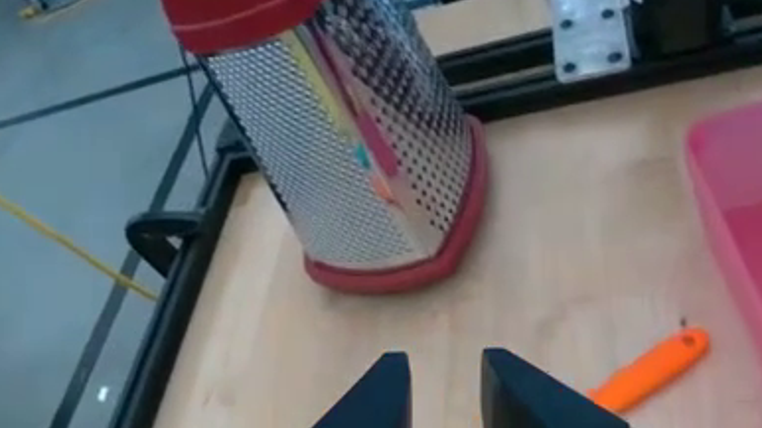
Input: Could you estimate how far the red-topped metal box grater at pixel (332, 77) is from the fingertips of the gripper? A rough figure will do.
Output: 23 cm.
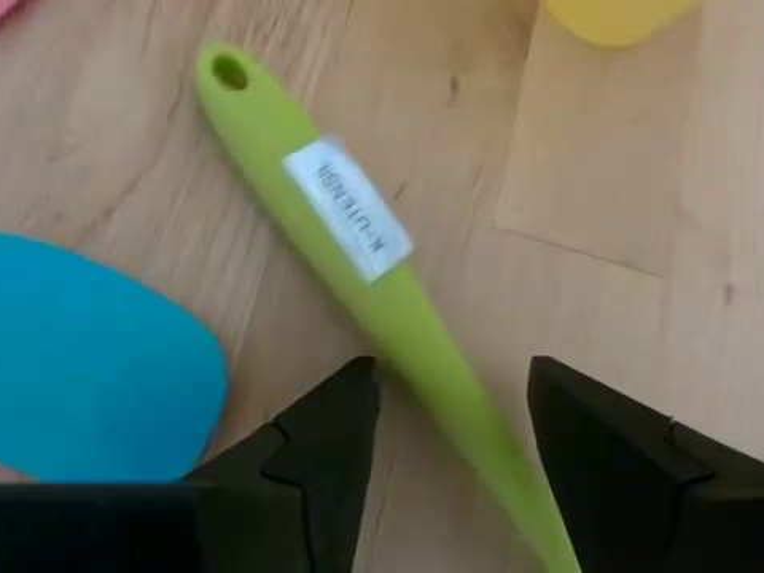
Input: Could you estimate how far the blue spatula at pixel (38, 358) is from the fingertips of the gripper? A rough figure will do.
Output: 7 cm.
